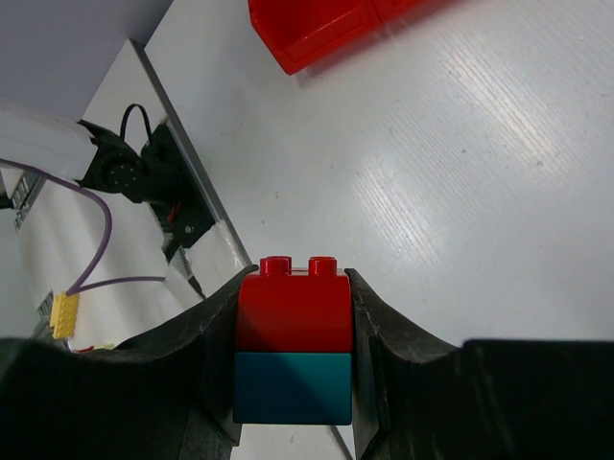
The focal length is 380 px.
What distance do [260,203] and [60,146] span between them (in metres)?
0.23

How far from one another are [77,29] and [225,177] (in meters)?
0.37

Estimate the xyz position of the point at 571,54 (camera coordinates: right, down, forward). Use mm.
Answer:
(210, -143, 305)

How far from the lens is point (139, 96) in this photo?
2.057 ft

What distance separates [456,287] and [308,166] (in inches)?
8.35

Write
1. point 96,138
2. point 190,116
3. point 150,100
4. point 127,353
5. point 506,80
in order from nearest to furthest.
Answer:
point 127,353 < point 506,80 < point 96,138 < point 190,116 < point 150,100

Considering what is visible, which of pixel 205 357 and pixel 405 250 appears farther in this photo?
pixel 405 250

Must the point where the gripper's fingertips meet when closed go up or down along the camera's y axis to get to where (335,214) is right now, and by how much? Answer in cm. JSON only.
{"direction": "up", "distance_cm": 3.4}

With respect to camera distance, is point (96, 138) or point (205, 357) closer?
point (205, 357)

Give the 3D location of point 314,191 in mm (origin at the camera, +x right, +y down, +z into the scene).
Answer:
(-1, -43, 441)

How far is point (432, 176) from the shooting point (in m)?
0.36

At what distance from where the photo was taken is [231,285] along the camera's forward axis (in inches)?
4.75

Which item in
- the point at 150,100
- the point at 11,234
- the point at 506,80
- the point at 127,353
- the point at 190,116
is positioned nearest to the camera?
the point at 127,353

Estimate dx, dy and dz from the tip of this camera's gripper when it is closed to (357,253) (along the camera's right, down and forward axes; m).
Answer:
(0.051, 0.009, 0.259)

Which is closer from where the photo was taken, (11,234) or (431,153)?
(431,153)

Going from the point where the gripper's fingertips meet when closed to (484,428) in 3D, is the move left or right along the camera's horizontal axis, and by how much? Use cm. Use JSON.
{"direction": "right", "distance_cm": 2.0}

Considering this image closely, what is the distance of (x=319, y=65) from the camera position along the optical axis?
0.44 meters

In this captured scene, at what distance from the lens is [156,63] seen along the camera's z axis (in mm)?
619

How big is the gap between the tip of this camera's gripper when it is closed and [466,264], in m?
0.24

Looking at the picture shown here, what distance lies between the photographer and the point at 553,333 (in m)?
0.31

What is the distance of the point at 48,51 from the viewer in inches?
23.97

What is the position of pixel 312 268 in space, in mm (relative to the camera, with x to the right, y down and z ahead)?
(-1, 13, 118)

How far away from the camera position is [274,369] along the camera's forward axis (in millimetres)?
99

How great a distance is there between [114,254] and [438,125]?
0.59 meters

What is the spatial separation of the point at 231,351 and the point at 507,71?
13.62 inches

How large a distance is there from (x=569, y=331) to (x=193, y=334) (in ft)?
1.07

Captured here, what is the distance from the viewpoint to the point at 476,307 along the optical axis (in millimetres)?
340
